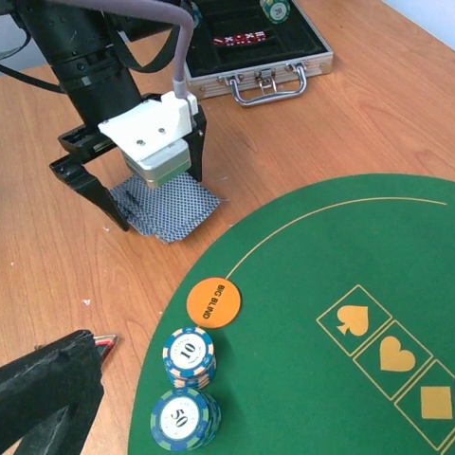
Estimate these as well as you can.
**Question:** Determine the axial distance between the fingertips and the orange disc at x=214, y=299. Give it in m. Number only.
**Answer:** 0.199

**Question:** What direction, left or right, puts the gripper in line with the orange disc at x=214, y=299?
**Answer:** left

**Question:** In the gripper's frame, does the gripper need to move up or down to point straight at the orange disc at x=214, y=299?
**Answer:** down

